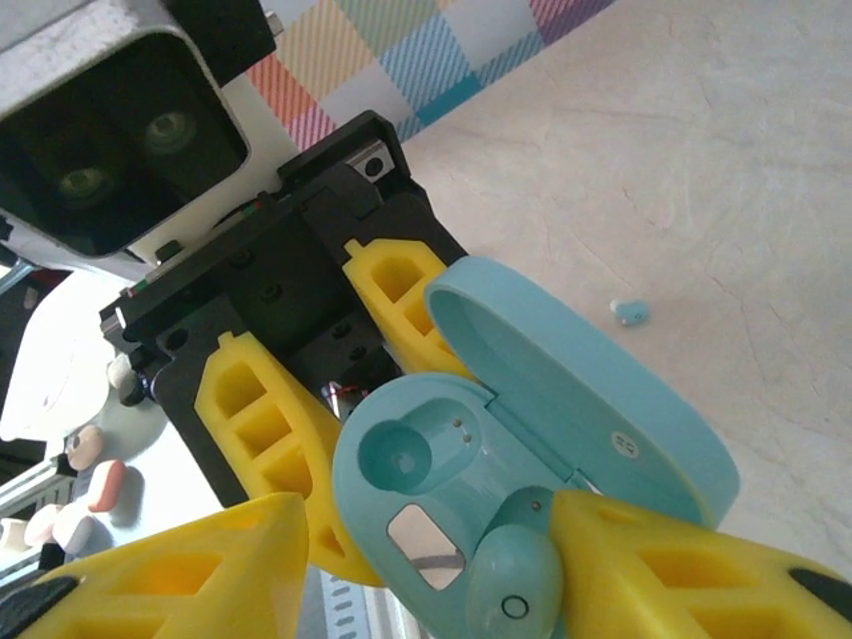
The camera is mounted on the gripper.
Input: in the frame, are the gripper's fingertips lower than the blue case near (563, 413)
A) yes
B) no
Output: A
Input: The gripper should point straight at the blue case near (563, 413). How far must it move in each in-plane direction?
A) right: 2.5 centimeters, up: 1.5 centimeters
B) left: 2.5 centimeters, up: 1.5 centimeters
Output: A
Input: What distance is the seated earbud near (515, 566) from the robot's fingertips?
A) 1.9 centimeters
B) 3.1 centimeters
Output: A
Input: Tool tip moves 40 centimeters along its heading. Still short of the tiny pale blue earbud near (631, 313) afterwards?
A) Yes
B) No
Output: B
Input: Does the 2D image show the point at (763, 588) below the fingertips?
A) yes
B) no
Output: A
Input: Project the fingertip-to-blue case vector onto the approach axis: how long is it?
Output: 1.0 centimeters
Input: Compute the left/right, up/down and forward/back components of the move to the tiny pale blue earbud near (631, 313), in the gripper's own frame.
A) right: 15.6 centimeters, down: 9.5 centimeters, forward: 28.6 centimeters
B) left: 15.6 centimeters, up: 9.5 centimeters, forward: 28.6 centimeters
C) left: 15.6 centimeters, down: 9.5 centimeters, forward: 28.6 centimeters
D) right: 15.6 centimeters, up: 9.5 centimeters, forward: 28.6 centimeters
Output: A
